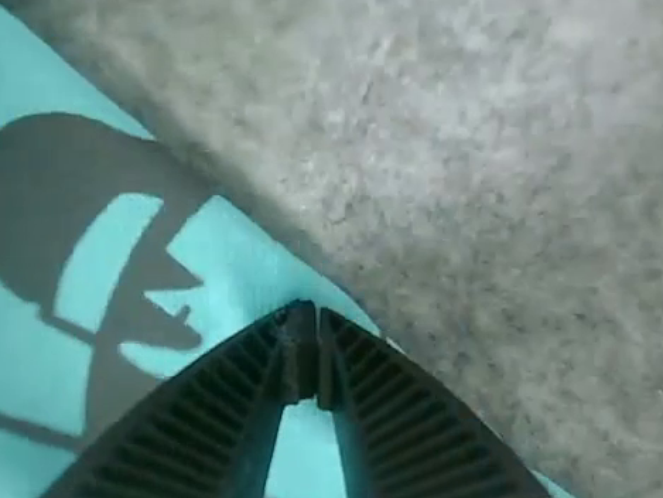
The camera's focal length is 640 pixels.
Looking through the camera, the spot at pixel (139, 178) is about 12.1 centimeters away.
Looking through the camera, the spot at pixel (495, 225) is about 12.6 centimeters away.
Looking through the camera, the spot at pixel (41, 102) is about 11.3 centimeters away.
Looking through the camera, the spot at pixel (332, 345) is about 11.8 centimeters away.
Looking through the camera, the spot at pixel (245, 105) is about 11.8 centimeters away.
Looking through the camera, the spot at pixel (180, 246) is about 12.6 centimeters away.
